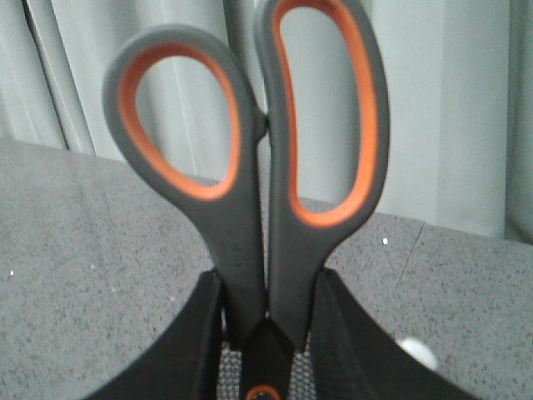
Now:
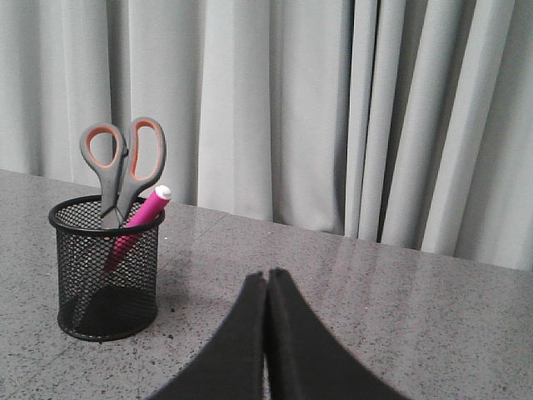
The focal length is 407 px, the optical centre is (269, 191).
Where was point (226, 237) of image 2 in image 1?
[443, 287]
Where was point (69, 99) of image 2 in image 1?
[177, 65]
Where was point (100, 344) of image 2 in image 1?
out of view
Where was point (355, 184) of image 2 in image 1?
out of view
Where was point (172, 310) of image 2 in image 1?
out of view
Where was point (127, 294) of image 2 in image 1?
out of view
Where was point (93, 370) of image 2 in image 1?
out of view
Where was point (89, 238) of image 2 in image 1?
out of view
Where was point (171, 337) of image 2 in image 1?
out of view
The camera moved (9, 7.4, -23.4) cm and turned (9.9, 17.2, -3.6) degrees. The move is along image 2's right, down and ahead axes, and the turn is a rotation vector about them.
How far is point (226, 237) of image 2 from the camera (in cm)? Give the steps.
Match in image 1: (443, 287)
Lens distortion: small
With the camera's turn undone = (443, 287) rotated by (-9.9, -17.2, 3.6) degrees = (309, 362)
Disparity in y = 362 - 237 = 125 px
Pixels from centre = 362 - 191 = 171 px
Depth = (focal length * move down - pixels from centre * move ahead) / disparity = (407 * 7.4 - 171 * (-23.4)) / 125 = (3011.8 - (-4001.4)) / 125 = 7013.2 / 125 = 56.1 cm
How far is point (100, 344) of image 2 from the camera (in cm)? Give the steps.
Match in image 1: out of view, so can't triangulate
Estimated depth: about 32.5 cm
